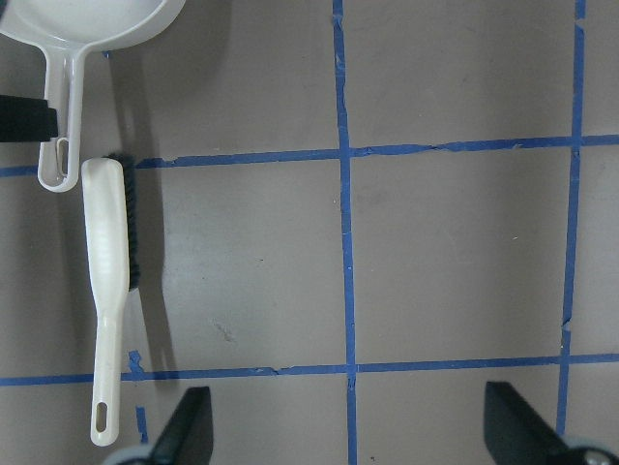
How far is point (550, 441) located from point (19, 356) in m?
0.571

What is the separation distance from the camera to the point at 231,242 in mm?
485

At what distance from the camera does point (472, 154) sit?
0.464 meters

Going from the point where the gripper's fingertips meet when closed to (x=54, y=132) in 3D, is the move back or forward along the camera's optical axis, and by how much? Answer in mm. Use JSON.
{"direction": "forward", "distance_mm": 149}

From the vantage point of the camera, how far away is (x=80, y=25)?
0.448 m

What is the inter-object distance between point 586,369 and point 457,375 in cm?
14.4

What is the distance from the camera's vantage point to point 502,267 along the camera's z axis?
48.3cm

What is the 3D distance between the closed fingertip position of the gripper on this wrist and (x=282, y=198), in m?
0.332

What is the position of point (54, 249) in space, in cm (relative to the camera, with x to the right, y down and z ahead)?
(-28.1, 1.8, 49.1)

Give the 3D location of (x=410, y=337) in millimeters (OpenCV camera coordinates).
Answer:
(110, 116, 499)

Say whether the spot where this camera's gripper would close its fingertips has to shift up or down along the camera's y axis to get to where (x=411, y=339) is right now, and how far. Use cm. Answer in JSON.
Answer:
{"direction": "down", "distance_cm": 6.1}

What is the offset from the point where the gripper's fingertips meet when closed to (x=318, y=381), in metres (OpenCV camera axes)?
(-0.004, 0.111, 0.351)

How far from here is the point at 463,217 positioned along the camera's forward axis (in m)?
0.475

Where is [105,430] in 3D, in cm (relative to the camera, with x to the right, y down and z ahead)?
(-19.4, 18.6, 42.2)

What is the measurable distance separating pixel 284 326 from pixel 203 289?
9.9cm

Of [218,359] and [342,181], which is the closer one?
[342,181]

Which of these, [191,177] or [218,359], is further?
[218,359]

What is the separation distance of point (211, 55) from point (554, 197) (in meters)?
0.382

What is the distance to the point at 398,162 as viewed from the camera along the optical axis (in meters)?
0.467

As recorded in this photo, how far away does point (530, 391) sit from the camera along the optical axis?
507mm

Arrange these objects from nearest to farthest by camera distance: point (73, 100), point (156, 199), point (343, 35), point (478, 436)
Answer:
point (73, 100)
point (343, 35)
point (156, 199)
point (478, 436)

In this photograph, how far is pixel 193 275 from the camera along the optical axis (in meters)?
0.493

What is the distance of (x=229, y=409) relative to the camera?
0.519 m

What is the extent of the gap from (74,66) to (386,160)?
0.306 meters

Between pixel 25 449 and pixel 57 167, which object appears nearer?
pixel 57 167

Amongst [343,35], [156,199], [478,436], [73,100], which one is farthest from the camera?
[478,436]

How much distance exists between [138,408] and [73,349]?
0.331 ft
